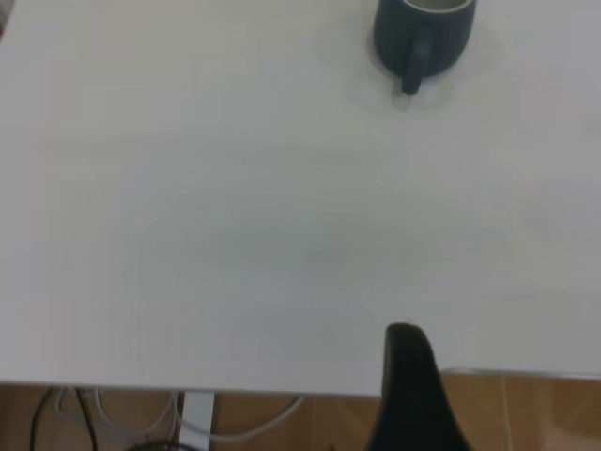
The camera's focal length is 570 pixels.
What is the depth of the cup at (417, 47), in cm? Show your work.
True span ≈ 8.5 cm
Endpoints: (375, 47), (464, 47)
Apparent span = 464 − 375 = 89 px
Depth = focal length × true span / apparent span = 570 × 8.5 / 89 = 54.4 cm
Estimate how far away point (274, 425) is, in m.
1.22
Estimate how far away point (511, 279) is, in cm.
48.2
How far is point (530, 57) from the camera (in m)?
0.58
